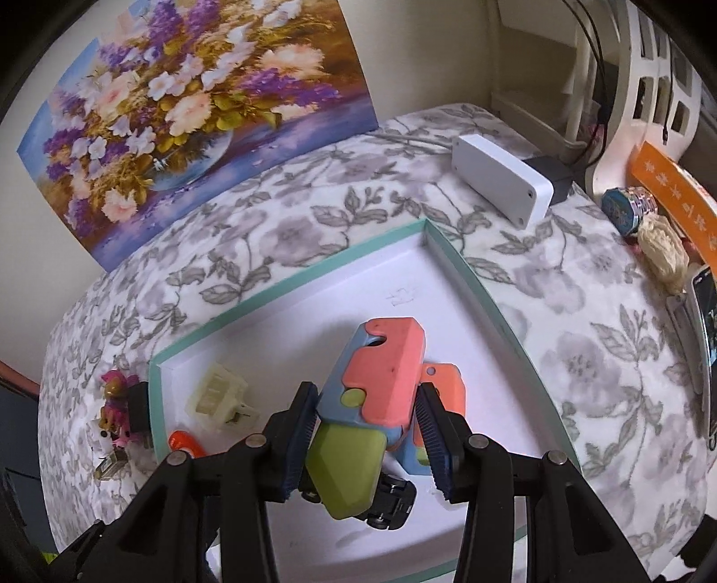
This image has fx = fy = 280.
Could you estimate how far the pink-blue-green plastic toy at 372,404 is from the camera in cm?
approximately 11 cm
Quick one: depth of point 307,111 in cm?
approximately 30 cm
How far is point 202,338 from where the picture was taken in cm?
approximately 22 cm
Okay, point 534,374 versus point 432,265: which one's closer to the camera?
point 534,374
What's the distance to point 559,275 from the camera position in cm?
approximately 19 cm
distance from camera to point 350,421 in cm?
approximately 10 cm
Estimate how far from the lens point 537,298 is. Give it in cm.
approximately 19 cm
